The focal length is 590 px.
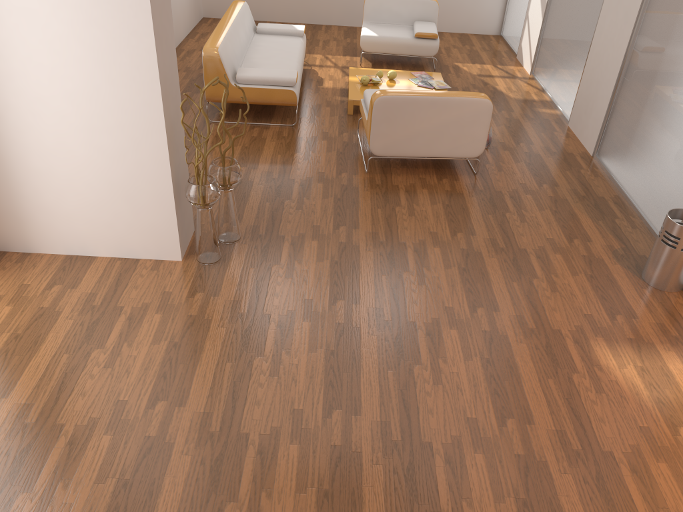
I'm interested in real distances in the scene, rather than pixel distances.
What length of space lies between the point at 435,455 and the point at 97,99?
94.2 inches

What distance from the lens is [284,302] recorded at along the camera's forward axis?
3333 mm

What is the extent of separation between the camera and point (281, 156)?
192 inches

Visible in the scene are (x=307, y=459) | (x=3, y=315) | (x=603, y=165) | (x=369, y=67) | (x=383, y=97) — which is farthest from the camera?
(x=369, y=67)

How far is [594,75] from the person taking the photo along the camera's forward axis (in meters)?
5.25

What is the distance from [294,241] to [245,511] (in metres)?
1.90

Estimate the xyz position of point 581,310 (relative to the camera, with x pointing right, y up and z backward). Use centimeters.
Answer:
(139, -31, -342)

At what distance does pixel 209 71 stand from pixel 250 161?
38.8 inches

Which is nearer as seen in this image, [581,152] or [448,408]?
[448,408]

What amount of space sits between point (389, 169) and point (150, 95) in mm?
2237

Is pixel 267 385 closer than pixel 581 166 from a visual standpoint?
Yes

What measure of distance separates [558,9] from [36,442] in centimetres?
623

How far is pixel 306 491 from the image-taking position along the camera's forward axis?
2368mm

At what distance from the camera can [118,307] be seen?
3224 millimetres

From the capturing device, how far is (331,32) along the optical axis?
8.18 meters

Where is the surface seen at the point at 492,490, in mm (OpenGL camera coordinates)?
(618, -959, -2419)

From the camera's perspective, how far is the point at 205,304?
129 inches

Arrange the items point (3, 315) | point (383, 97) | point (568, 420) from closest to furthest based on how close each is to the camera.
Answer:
point (568, 420), point (3, 315), point (383, 97)

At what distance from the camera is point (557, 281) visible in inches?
143

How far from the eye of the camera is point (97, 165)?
325 centimetres

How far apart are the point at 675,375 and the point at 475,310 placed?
1.05m

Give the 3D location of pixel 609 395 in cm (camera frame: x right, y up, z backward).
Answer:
(131, -68, -288)

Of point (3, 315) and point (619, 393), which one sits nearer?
point (619, 393)
